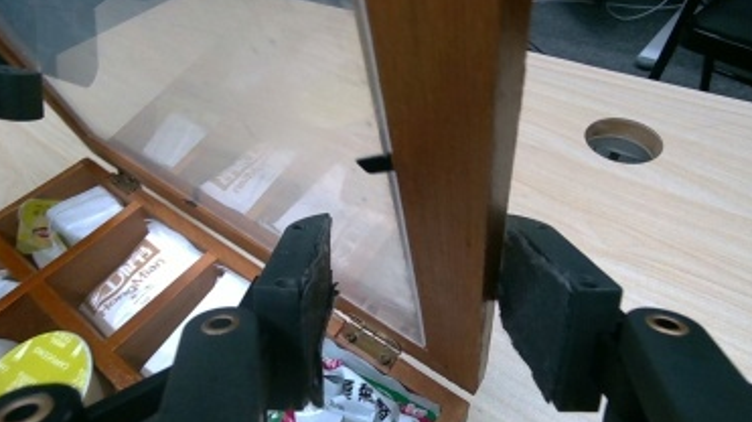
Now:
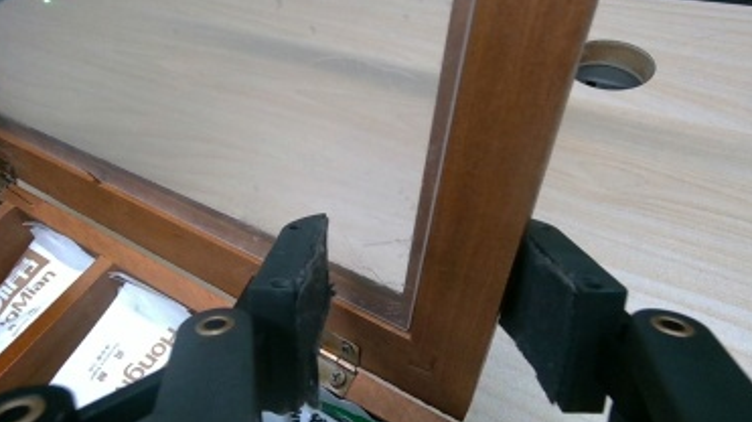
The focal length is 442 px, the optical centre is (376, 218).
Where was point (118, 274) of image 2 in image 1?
[222, 267]
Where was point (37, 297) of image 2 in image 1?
[151, 277]
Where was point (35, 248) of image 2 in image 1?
[149, 239]
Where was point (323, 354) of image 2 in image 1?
[373, 342]
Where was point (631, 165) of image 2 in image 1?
[631, 228]
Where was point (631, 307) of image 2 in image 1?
hidden
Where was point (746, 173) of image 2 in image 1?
[727, 246]
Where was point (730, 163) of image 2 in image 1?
[715, 236]
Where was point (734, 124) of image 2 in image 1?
[723, 204]
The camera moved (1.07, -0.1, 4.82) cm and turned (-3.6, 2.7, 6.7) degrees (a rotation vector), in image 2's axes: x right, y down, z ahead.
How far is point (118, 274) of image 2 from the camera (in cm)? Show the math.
Same point in image 1: (222, 267)
Lens distortion: small
Corrected for the turn = (222, 267) rotated by (3.6, -2.7, -6.7) degrees = (205, 259)
Disparity in x = 205 - 118 = 87 px
Pixels from centre = 205 - 376 = -171 px
Depth = (focal length * move right - pixels from centre * move ahead) / disparity = (442 * 1.07 - (-171) * 4.82) / 87 = (472.94 - (-824.22)) / 87 = 1297.16 / 87 = 14.9 cm
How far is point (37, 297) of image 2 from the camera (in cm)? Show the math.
Same point in image 1: (151, 277)
Lens distortion: small
Corrected for the turn = (151, 277) rotated by (3.6, -2.7, -6.7) degrees = (133, 278)
Disparity in x = 133 - 37 = 96 px
Pixels from centre = 133 - 376 = -243 px
Depth = (focal length * move right - pixels from centre * move ahead) / disparity = (442 * 1.07 - (-243) * 4.82) / 96 = (472.94 - (-1171.26)) / 96 = 1644.2 / 96 = 17.1 cm
